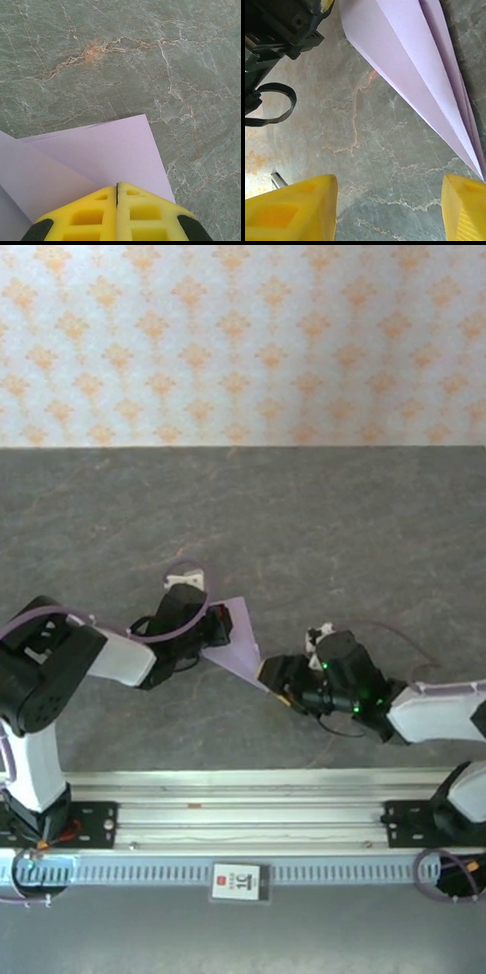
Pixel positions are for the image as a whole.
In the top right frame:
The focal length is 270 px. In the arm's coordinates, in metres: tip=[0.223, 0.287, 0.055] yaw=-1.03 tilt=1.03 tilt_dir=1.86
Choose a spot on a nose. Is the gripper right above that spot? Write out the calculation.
Nose: at (474, 160)
Going straight down, the gripper lands at: (470, 157)
Gap right in the image ≈ 0.003 m
Gap up in the image ≈ -0.001 m
Image right, in the arm's axes = (cos(yaw), sin(yaw)) = (cos(-1.03), sin(-1.03)) = (0.515, -0.857)
Image up, in the arm's axes = (-sin(yaw), cos(yaw)) = (0.857, 0.515)
Move = gap right * image right + gap up * image up = 0.003 * (0.515, -0.857) + (-0.001) * (0.857, 0.515) = (0.001, -0.003) m
Target = tip + move = (0.223, 0.287) + (0.001, -0.003) = (0.224, 0.284) m
Length of the move = sqrt(0.001^2 + (-0.003)^2) = 0.003 m
Lined up (within 0.02 m)? 0.003 < 0.02, so yes
